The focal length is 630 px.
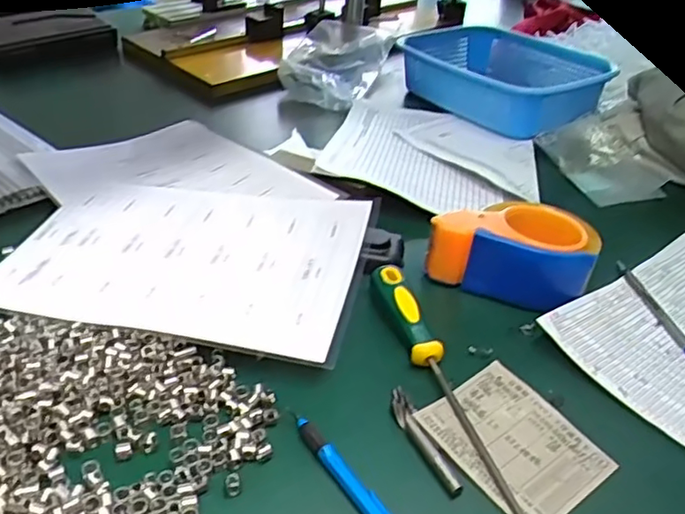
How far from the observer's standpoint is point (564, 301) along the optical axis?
0.566 m

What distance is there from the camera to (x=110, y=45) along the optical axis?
1084mm

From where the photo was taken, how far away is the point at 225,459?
404 mm

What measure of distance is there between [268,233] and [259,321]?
124 mm

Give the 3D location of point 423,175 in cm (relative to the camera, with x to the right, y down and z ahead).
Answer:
(10.2, -10.3, 80.1)

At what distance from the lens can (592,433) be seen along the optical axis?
17.62 inches

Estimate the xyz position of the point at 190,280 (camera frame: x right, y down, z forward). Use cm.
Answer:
(-12.6, 1.9, 52.3)

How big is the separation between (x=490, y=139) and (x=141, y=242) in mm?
493

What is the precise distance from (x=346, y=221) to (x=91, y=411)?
28.4cm

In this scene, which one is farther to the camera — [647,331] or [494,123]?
[494,123]

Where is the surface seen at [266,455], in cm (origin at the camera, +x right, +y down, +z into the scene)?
(-4.9, 12.8, 40.9)

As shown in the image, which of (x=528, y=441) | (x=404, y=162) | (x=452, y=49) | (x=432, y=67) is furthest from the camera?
(x=452, y=49)

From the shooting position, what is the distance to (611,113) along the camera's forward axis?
34.08 inches

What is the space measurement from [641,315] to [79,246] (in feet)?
1.669

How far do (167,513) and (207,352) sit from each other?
134mm

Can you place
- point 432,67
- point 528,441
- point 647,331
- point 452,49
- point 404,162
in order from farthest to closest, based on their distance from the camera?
point 452,49
point 432,67
point 404,162
point 647,331
point 528,441

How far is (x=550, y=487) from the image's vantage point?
40.7 cm

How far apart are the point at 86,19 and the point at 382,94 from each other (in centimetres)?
52.0

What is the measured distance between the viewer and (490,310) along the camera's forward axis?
0.554 meters

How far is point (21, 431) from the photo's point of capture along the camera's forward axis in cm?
40.4

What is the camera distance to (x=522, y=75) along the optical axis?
986mm

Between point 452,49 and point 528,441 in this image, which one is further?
point 452,49

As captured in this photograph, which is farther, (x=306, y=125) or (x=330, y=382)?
(x=306, y=125)
